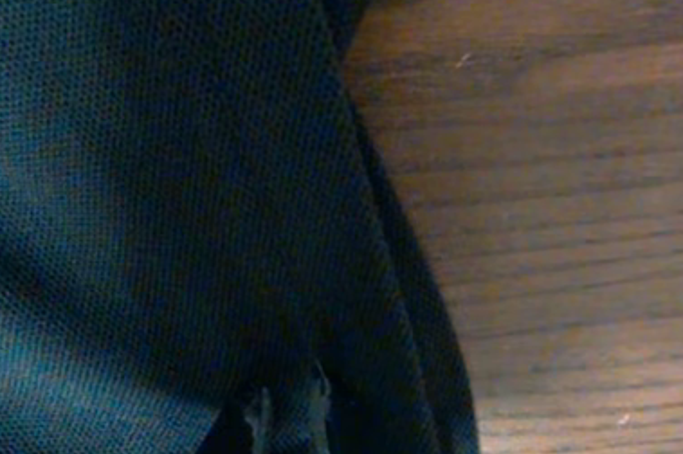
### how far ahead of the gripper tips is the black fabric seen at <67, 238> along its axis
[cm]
~0.7cm

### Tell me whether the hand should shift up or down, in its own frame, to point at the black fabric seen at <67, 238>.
up

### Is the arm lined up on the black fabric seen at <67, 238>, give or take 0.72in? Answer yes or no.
no

